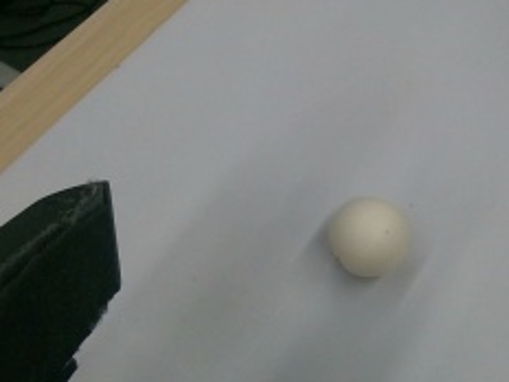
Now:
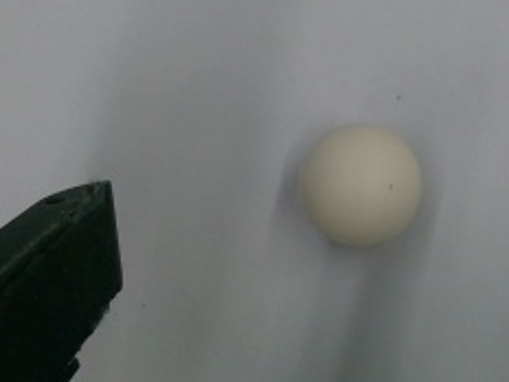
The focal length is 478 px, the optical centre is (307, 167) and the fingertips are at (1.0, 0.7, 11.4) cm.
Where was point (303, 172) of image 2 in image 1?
[330, 228]
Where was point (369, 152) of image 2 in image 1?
[373, 211]
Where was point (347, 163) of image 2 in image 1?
[358, 216]
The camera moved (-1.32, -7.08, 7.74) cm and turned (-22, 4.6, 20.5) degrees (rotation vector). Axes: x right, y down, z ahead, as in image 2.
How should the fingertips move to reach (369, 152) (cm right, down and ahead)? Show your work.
Same point in image 1: (373, 211)
Lens distortion: small
With the camera's turn undone = (373, 211) rotated by (22, -4.6, -20.5) degrees = (315, 7)
Shift in y = 7 - 152 = -145 px
Pixels from centre = 7 - 167 = -160 px
Depth = (focal length * move down - pixels from centre * move ahead) / shift = (478 * (-7.08) - (-160) * 7.74) / (-145) = (-3384.24 - (-1238.4)) / (-145) = -2145.84 / (-145) = 14.8 cm
Right of the camera = (x - centre x) * depth / focal length = (369 - 307) * 14.8 / 478 = 1.9 cm
Down from the camera = (y - centre y) * depth / focal length = (152 - 167) * 14.8 / 478 = -0.5 cm
From the fingertips = (right, down, depth) - fingertips = (1.9, -0.5, 14.8) - (1.0, 0.7, 11.4) = (0.9, -1.2, 3.4) cm
Between the fingers? no
